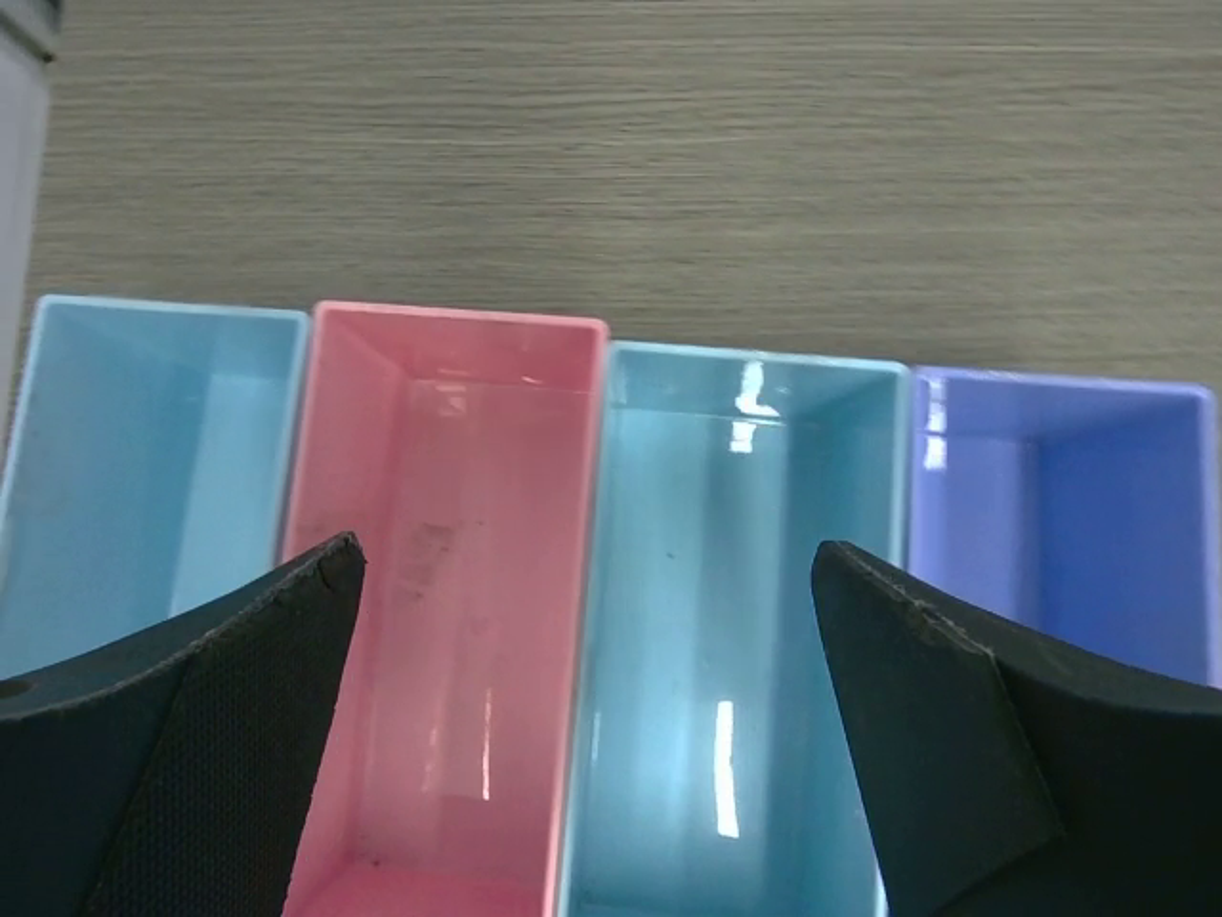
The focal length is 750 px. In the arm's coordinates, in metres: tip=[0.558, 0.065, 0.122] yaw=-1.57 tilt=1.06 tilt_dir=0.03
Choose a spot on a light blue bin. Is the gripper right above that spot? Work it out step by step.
Light blue bin: at (146, 467)
Where the gripper would land: (613, 573)
Gap right in the picture ≈ -0.152 m
Gap up in the picture ≈ 0.033 m
Picture right, in the arm's axes = (cos(yaw), sin(yaw)) = (cos(-1.57), sin(-1.57)) = (0.001, -1.000)
Picture up, in the arm's axes = (-sin(yaw), cos(yaw)) = (1.000, 0.001)
Move = gap right * picture right + gap up * picture up = -0.152 * (0.001, -1.000) + 0.033 * (1.000, 0.001) = (0.033, 0.152) m
Goal = tip + move = (0.558, 0.065) + (0.033, 0.152) = (0.591, 0.217) m
Length of the move = sqrt(0.033^2 + 0.152^2) = 0.156 m
Lined up (within 0.02 m)? 0.156 >= 0.02, so no
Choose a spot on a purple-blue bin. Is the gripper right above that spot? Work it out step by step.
Purple-blue bin: at (1062, 514)
Where the gripper would land: (613, 573)
Gap right in the picture ≈ 0.138 m
Gap up in the picture ≈ 0.017 m
Picture right, in the arm's axes = (cos(yaw), sin(yaw)) = (cos(-1.57), sin(-1.57)) = (0.001, -1.000)
Picture up, in the arm's axes = (-sin(yaw), cos(yaw)) = (1.000, 0.001)
Move = gap right * picture right + gap up * picture up = 0.138 * (0.001, -1.000) + 0.017 * (1.000, 0.001) = (0.017, -0.138) m
Goal = tip + move = (0.558, 0.065) + (0.017, -0.138) = (0.575, -0.073) m
Length of the move = sqrt(0.017^2 + (-0.138)^2) = 0.139 m
Lined up (within 0.02 m)? 0.139 >= 0.02, so no
